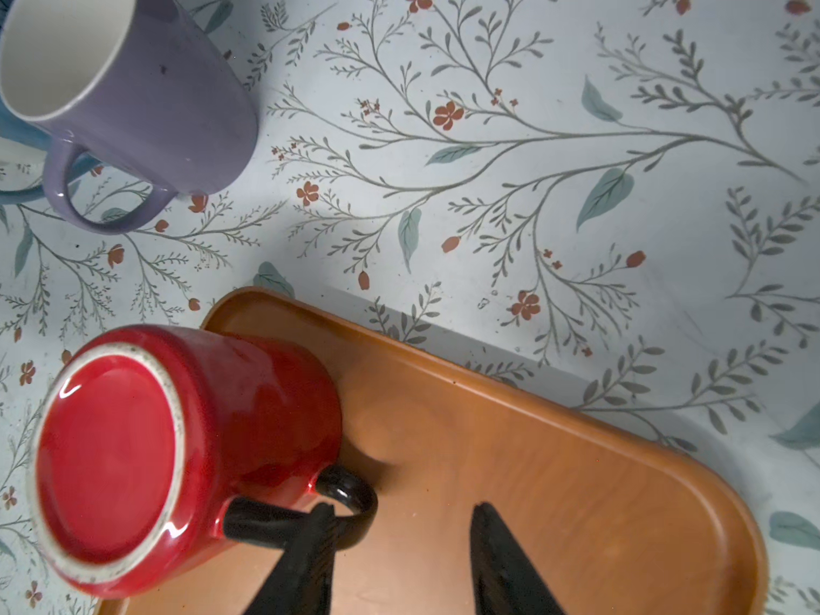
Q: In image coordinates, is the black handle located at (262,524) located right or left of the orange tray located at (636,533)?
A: left
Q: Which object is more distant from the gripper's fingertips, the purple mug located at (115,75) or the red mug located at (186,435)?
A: purple mug
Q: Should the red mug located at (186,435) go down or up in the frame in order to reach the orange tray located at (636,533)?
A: down
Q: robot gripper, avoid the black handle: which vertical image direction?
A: up
